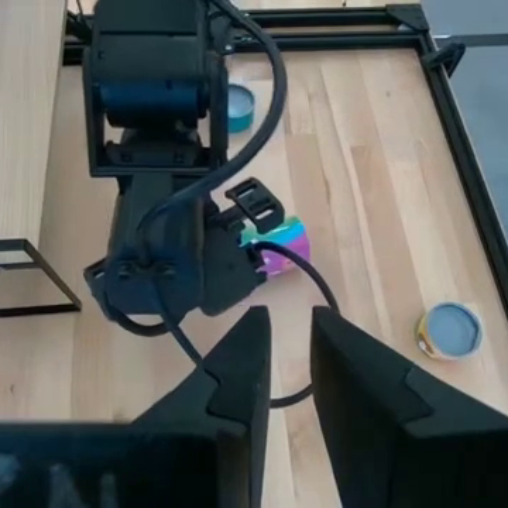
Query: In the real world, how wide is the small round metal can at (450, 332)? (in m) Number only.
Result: 0.071
